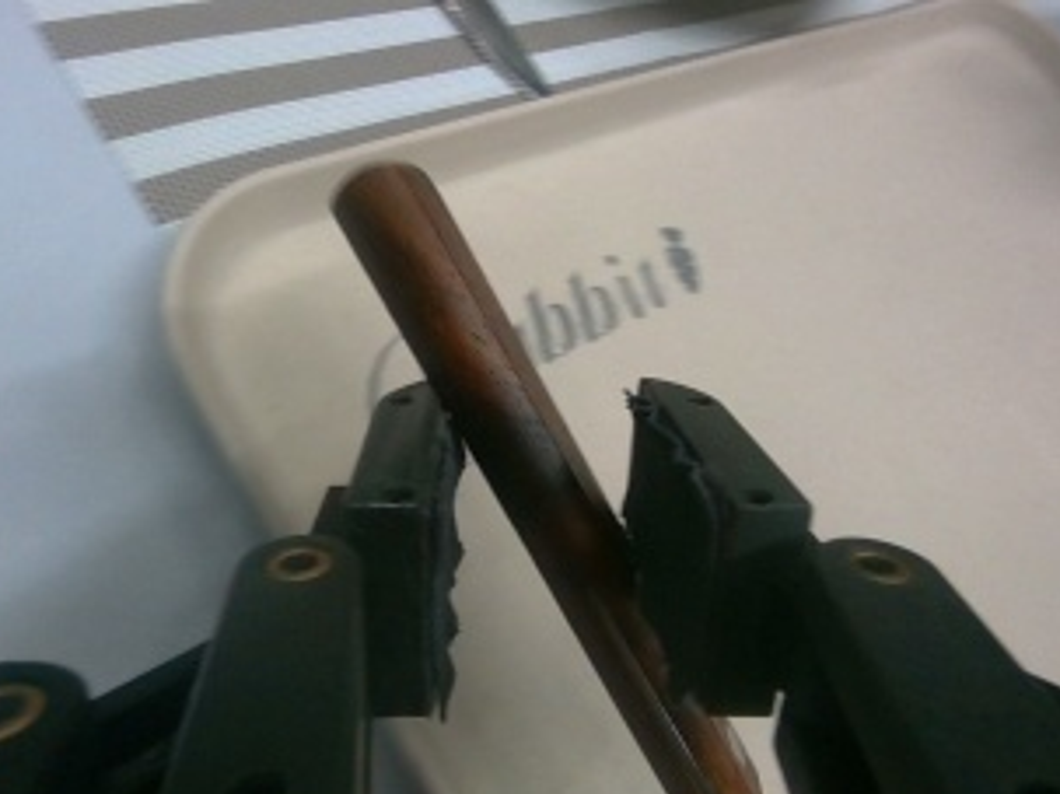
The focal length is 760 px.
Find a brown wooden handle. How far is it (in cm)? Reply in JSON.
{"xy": [393, 215], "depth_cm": 8.9}
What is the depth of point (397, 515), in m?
0.07
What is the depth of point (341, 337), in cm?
15.1
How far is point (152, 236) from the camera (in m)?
0.15
